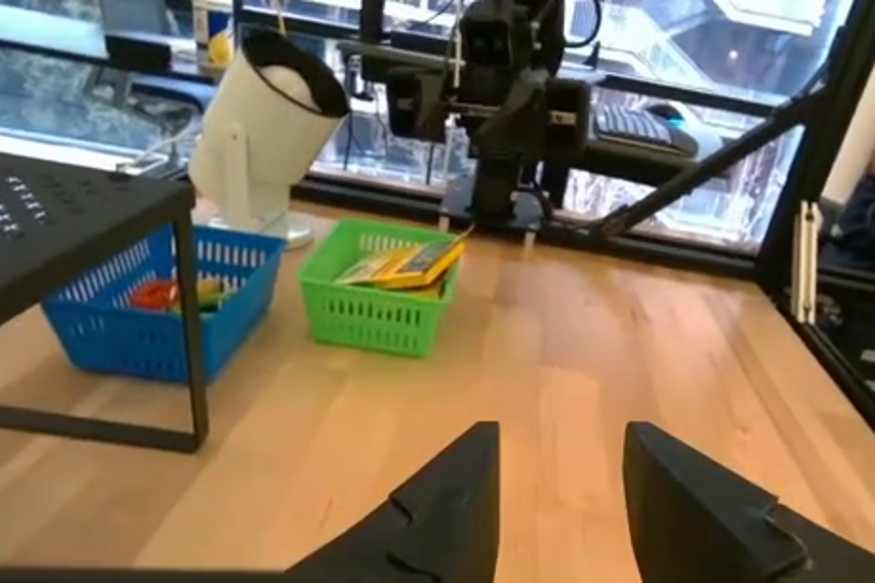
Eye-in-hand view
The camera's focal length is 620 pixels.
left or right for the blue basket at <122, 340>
left
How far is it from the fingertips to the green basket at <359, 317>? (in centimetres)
37.3
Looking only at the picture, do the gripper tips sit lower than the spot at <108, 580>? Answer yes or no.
no
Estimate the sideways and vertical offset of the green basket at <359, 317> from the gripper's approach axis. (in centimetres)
left: 11.9; down: 8.4
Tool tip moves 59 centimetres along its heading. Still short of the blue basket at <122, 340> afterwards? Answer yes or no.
no
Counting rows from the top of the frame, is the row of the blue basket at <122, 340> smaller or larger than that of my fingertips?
smaller
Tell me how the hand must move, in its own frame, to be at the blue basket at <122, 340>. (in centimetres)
left: 24.7; down: 7.2; forward: 26.1
